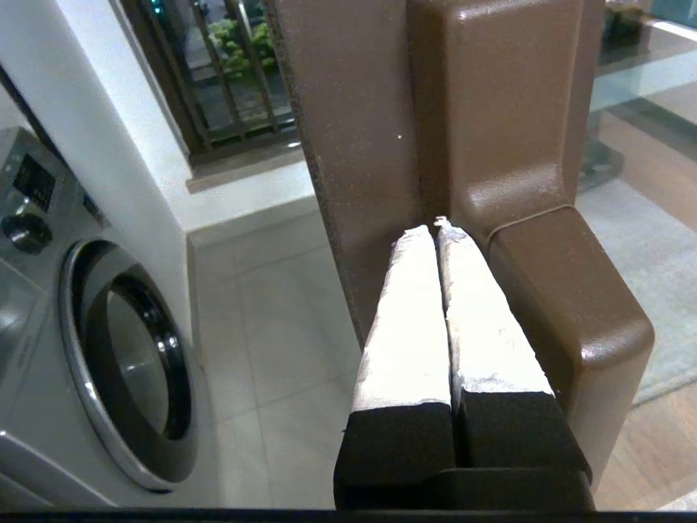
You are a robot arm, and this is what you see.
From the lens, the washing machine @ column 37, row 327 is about 70.4 centimeters away.
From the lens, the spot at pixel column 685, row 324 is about 130.4 centimeters away.
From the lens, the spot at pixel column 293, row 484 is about 124.0 centimeters away.
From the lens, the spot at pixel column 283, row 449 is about 131.2 centimeters away.
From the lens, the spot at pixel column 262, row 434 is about 136.0 centimeters away.
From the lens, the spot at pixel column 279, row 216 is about 200.6 centimeters away.
